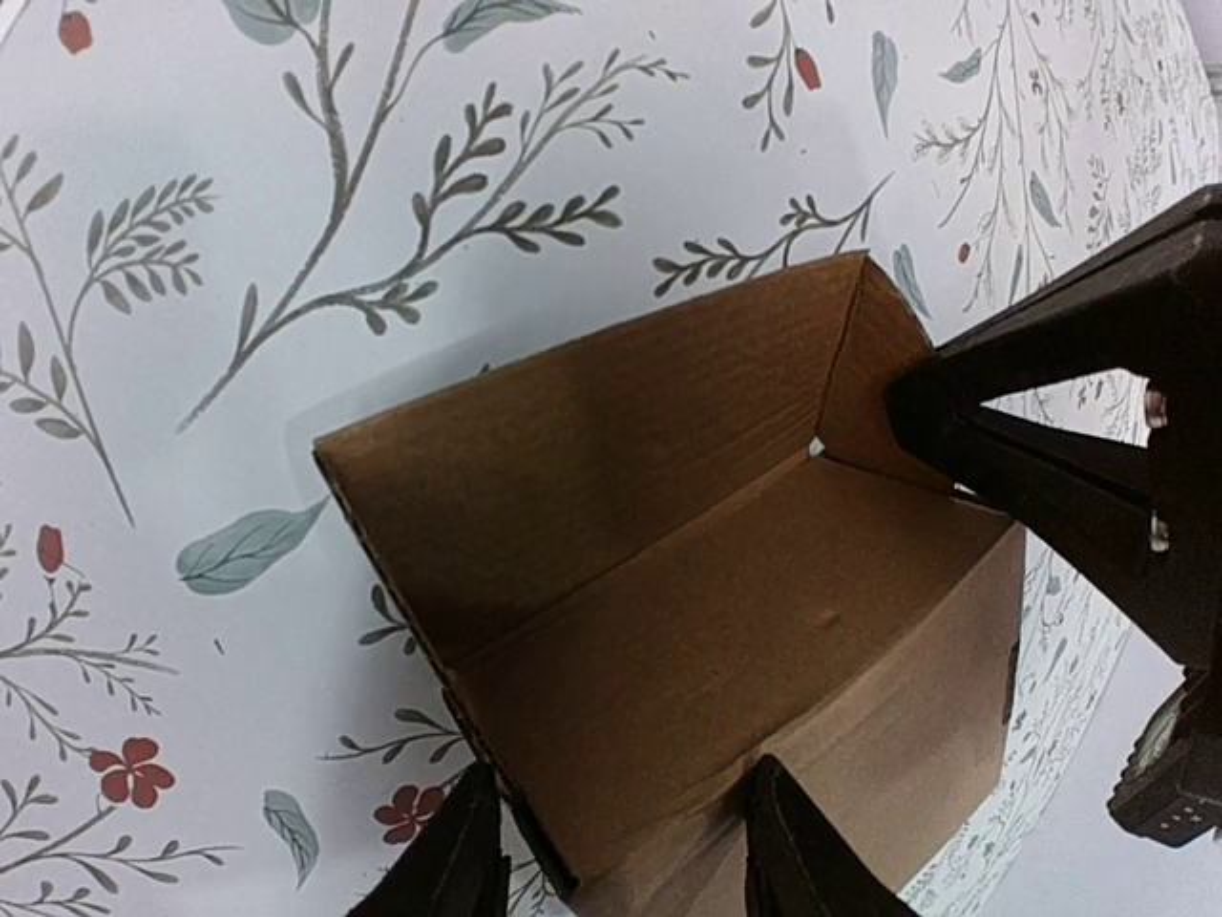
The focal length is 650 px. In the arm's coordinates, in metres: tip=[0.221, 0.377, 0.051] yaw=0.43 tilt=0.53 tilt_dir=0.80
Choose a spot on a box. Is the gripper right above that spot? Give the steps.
Box: at (663, 549)
Where the gripper would land: (621, 791)
Error right in the image ≈ 0.031 m
Error up in the image ≈ 0.022 m
Image right, in the arm's axes = (cos(yaw), sin(yaw)) = (cos(0.43), sin(0.43)) = (0.909, 0.417)
Image up, in the arm's axes = (-sin(yaw), cos(yaw)) = (-0.417, 0.909)
Move = error right × image right + error up × image up = 0.031 × (0.909, 0.417) + 0.022 × (-0.417, 0.909) = (0.019, 0.033) m
Target = tip + move = (0.221, 0.377) + (0.019, 0.033) = (0.240, 0.410) m
Length of the move = √(0.019² + 0.033²) = 0.038 m
Lined up (within 0.02 m)? 0.038 ≥ 0.02, so no
